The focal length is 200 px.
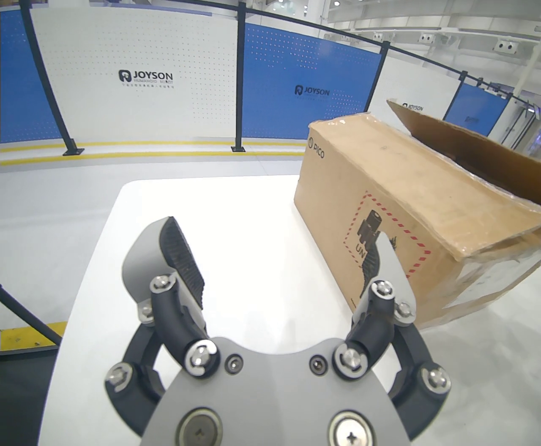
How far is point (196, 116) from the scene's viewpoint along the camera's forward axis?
1.866 m

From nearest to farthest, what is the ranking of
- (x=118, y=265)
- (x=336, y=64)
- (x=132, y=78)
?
1. (x=118, y=265)
2. (x=132, y=78)
3. (x=336, y=64)

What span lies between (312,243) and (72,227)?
57.56 inches

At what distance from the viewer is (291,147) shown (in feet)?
7.992

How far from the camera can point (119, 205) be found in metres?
0.369

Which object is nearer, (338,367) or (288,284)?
(338,367)

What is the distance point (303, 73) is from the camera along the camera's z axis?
1.897 m

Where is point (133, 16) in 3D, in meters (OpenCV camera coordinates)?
(-1.011, -1.475, 1.285)

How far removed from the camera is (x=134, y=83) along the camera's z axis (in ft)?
5.055

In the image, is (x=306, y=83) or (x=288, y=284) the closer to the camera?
(x=288, y=284)

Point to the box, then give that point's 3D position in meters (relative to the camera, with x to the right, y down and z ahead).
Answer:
(401, 203), at (0.117, -0.018, 0.185)

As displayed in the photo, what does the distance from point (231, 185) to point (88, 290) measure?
1.042 ft

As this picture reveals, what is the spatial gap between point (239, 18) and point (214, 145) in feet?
3.501

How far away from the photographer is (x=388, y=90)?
2215 mm

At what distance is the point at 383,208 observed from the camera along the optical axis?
0.203m

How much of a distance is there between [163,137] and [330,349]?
2294 mm

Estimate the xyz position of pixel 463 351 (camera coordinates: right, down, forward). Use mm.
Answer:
(248, 169, 242)

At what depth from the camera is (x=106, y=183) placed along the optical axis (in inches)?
57.35
